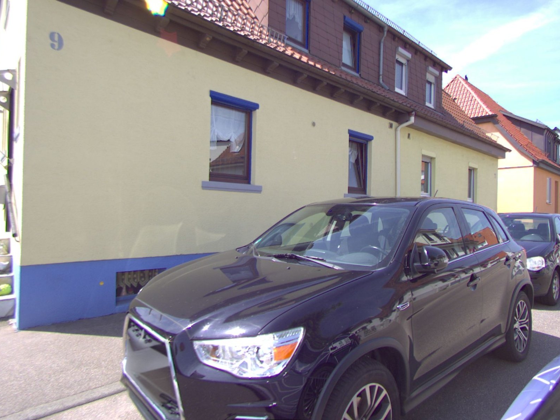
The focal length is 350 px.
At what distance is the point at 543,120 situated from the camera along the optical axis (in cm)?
2242

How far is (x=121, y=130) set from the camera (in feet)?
14.5

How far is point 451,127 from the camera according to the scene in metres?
10.6

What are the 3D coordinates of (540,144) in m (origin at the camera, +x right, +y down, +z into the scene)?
(16.00, -3.88, 21.97)

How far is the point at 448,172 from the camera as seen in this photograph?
11.1 m

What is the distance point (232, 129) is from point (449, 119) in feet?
26.4

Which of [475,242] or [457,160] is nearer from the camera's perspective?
[475,242]

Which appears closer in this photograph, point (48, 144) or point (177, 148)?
point (48, 144)

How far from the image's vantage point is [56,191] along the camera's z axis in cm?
392

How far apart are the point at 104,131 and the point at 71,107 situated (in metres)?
0.43

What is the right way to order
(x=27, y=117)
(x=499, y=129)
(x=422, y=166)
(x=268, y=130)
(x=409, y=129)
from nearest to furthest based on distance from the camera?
(x=27, y=117) < (x=268, y=130) < (x=409, y=129) < (x=422, y=166) < (x=499, y=129)

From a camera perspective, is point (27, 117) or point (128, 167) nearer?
point (27, 117)

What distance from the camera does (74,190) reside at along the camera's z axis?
13.2 ft

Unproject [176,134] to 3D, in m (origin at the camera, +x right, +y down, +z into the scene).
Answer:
(-1.48, -1.04, 4.93)

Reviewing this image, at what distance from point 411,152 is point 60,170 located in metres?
8.32

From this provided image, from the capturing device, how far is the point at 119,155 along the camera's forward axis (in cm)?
439

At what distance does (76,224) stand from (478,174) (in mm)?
13266

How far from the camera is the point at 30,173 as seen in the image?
3732 mm

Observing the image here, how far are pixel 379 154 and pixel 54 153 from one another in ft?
22.2

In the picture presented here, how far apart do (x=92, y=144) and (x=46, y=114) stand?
0.55 m

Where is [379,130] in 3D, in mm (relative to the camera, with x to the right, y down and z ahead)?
(2397, -1849, 8481)

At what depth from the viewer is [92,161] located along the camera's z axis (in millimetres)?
4168

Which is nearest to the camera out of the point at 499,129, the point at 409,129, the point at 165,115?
the point at 165,115
